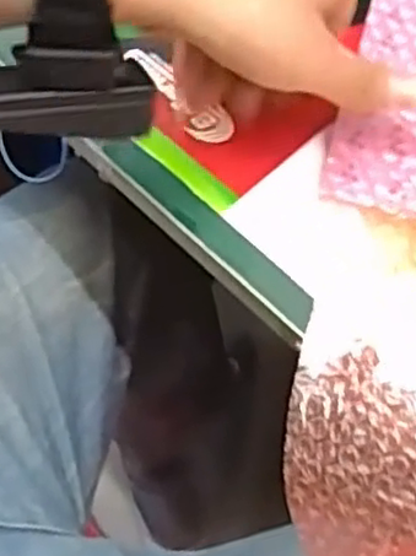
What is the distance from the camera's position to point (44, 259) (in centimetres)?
57.7

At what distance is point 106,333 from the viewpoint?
1.925 ft

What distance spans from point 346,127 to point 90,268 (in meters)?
0.26

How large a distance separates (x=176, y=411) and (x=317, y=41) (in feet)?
1.65

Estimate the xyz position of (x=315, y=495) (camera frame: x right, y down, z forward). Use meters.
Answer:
(0.045, 0.090, 0.333)

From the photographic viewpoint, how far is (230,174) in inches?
15.46

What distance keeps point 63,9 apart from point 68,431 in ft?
1.03

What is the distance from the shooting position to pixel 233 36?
318mm

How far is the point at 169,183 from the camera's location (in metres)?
0.39

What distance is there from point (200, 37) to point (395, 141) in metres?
0.11

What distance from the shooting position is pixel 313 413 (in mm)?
336

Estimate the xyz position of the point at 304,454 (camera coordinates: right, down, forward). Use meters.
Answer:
(0.040, 0.073, 0.333)

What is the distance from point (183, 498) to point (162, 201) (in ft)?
2.03

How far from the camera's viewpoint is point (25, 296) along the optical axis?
553mm

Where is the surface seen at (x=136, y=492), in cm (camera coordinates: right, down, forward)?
(-7.9, 24.0, 90.4)

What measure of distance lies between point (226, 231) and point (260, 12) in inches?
4.05

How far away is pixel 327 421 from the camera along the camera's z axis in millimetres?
331

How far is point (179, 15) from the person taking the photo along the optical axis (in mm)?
307
